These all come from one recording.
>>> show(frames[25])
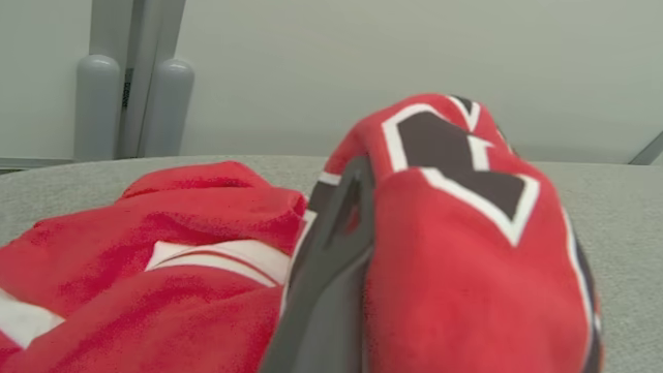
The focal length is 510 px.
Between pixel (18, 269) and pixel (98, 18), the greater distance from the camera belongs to pixel (98, 18).
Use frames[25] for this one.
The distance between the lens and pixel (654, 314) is 37.1 centimeters.
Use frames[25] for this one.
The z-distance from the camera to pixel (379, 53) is 65.4 centimeters.
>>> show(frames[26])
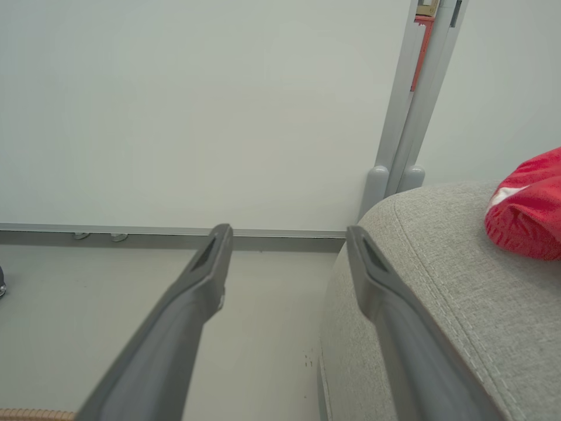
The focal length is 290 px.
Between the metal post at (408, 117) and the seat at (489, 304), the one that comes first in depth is the seat.
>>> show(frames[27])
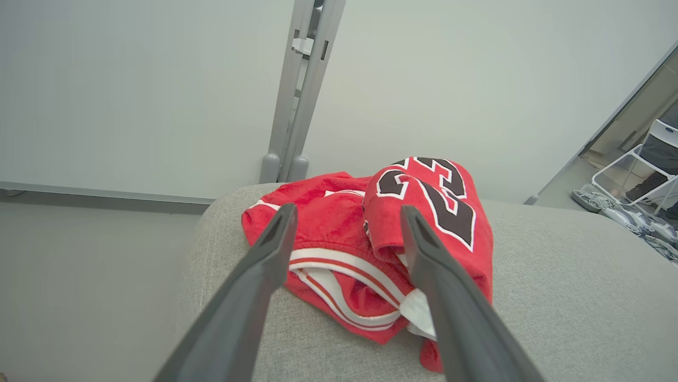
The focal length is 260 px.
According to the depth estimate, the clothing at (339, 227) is 23.5 centimeters from the camera.
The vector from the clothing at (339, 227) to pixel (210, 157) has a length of 52.2 centimeters.
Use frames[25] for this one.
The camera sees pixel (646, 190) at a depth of 52.9 centimeters.
